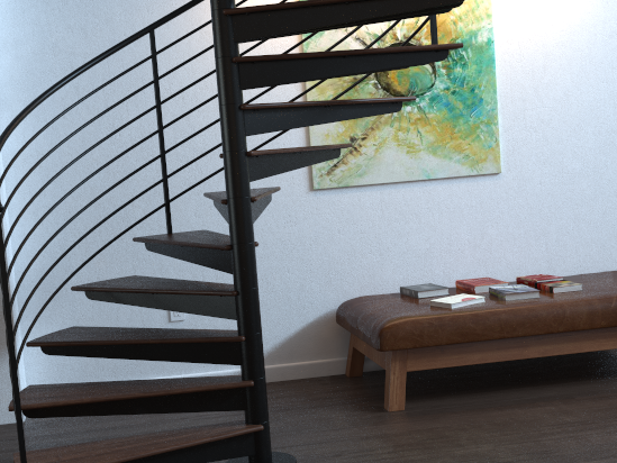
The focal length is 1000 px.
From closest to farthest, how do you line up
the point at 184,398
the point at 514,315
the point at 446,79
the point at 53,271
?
the point at 184,398 → the point at 514,315 → the point at 53,271 → the point at 446,79

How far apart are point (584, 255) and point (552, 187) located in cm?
45

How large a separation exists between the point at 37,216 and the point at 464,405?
244 centimetres

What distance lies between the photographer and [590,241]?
596 cm

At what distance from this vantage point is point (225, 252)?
4.13 metres

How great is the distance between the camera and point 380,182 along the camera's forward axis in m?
5.67

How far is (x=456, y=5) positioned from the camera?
159 inches

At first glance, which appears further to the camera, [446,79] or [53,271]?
[446,79]

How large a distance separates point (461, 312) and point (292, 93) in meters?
1.56

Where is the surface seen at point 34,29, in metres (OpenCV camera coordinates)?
(-1.46, -1.08, 5.25)

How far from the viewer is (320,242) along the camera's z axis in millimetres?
5636

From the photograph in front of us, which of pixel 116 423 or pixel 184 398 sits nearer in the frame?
pixel 184 398

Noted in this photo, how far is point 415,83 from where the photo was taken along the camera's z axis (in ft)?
18.6

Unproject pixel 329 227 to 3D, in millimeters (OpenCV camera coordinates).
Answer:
(117, -21, 5644)

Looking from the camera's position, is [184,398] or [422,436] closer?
[184,398]

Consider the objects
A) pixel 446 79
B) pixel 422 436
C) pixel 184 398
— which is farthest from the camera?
pixel 446 79

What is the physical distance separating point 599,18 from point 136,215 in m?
2.86

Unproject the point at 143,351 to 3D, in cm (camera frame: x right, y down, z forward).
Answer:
(-70, 51, 417)

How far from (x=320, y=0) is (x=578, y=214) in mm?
2663

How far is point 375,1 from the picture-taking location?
3.91 metres

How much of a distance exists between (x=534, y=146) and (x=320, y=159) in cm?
172

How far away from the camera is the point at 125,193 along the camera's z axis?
5.40 metres

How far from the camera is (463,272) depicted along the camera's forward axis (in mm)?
5819
